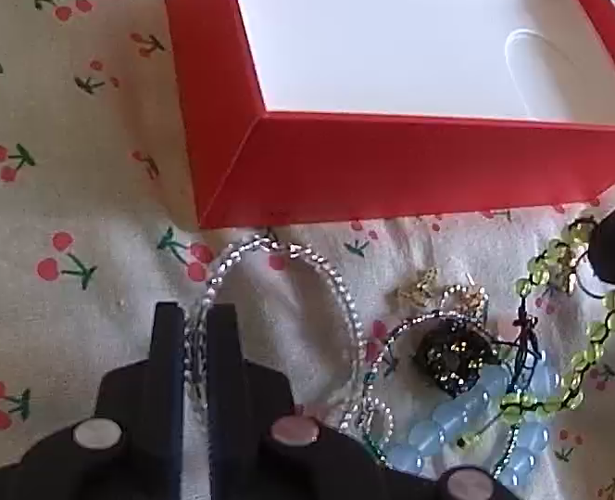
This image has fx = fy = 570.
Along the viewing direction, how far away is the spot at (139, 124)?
About 15.6 centimetres.
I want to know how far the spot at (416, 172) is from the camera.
About 15.5 centimetres.
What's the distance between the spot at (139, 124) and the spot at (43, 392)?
About 8.0 centimetres.
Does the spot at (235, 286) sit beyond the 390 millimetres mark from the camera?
Nope.
